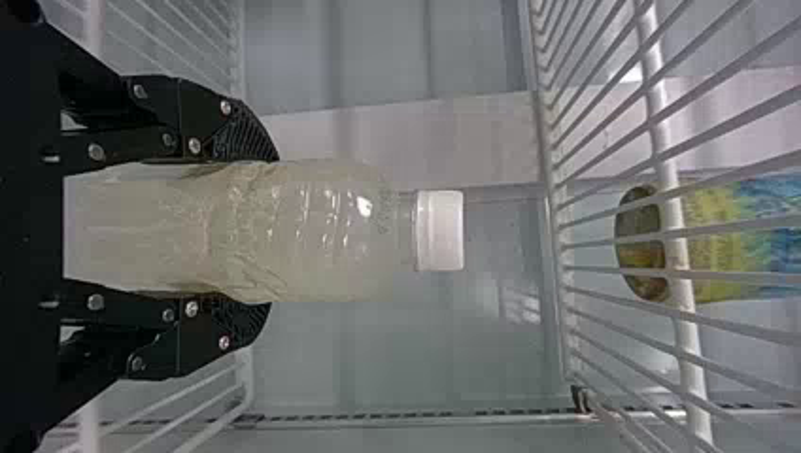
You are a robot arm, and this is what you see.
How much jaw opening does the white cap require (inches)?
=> About 0.6 inches, judging by the image.
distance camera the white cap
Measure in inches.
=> I'd say 5.8 inches.
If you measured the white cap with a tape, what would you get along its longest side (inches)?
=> About 1.1 inches, I think.
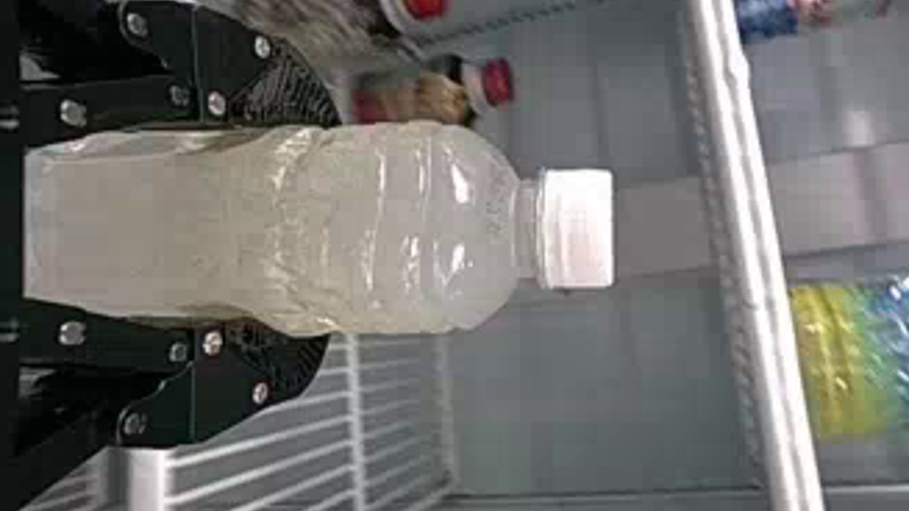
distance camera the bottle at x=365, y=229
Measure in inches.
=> I'd say 5.6 inches.
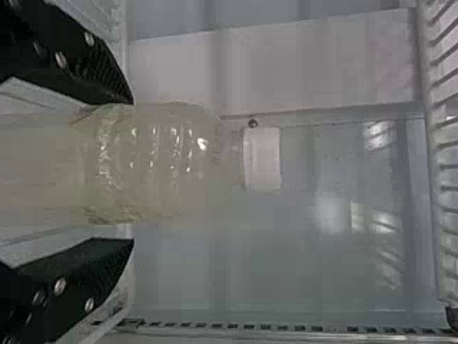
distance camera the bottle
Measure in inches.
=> I'd say 5.9 inches.
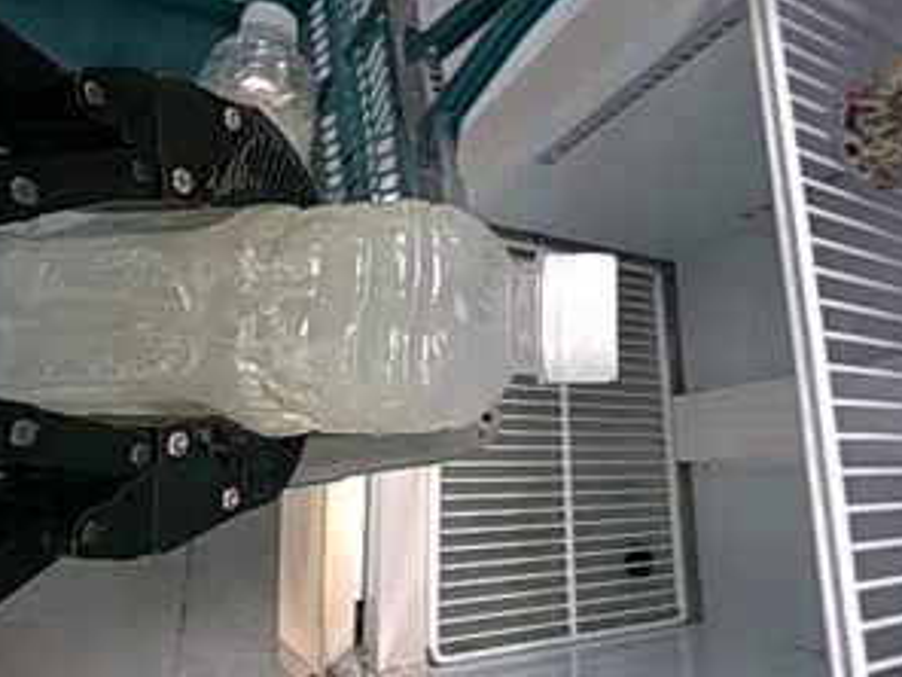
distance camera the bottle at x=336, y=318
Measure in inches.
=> I'd say 5.6 inches.
